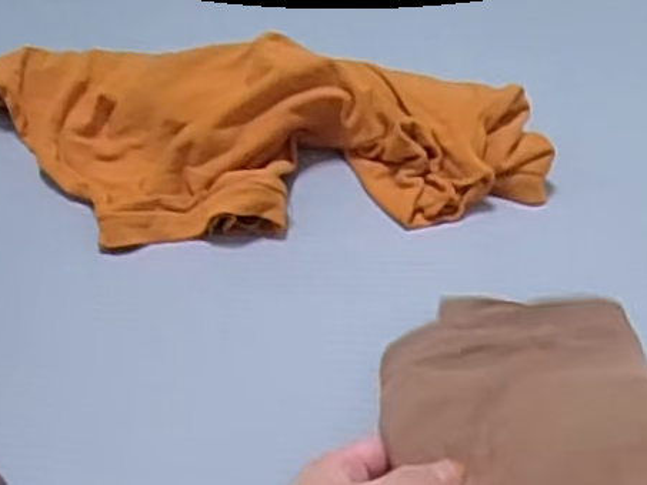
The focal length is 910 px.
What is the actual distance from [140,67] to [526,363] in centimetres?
37.1

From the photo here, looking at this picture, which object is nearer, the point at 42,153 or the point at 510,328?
the point at 510,328

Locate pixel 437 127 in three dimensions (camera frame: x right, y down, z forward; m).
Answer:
(0.076, -0.076, 0.602)

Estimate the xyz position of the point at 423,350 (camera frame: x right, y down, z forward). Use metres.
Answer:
(0.052, 0.056, 0.475)

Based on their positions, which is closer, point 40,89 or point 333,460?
point 333,460

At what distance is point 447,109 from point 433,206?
69mm

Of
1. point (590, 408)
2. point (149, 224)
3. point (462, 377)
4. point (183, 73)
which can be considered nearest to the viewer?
point (590, 408)

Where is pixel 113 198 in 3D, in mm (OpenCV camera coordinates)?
(-137, -29, 591)

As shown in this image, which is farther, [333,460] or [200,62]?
[200,62]

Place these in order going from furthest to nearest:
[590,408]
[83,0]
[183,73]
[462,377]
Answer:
[83,0] > [183,73] > [462,377] > [590,408]

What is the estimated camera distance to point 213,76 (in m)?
0.633

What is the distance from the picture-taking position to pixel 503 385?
442 mm

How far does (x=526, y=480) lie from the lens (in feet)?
1.247

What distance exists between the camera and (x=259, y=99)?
0.602 m

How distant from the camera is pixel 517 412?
1.374 ft

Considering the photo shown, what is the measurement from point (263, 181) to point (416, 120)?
111 millimetres

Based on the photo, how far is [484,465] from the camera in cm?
40.5

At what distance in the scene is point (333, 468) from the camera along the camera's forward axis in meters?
0.412

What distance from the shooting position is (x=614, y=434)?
0.376 metres

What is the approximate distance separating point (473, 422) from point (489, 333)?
0.207 feet

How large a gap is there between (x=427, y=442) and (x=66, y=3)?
1447mm

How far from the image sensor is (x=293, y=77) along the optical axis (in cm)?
60.5

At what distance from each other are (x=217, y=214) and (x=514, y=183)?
195 millimetres
